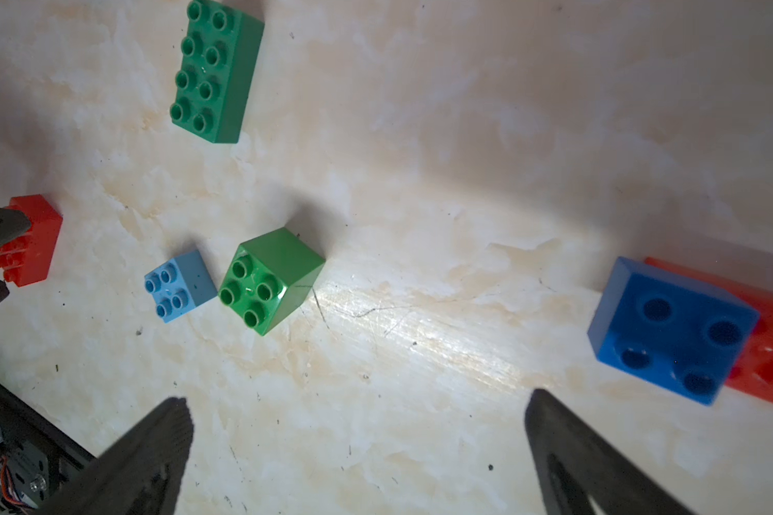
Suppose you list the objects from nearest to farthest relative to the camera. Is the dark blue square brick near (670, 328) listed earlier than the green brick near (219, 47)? yes
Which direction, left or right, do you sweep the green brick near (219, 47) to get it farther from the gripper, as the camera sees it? left
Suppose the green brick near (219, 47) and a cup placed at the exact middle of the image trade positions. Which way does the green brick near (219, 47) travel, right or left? right
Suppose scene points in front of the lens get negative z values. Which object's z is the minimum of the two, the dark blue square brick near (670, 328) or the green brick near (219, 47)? the green brick
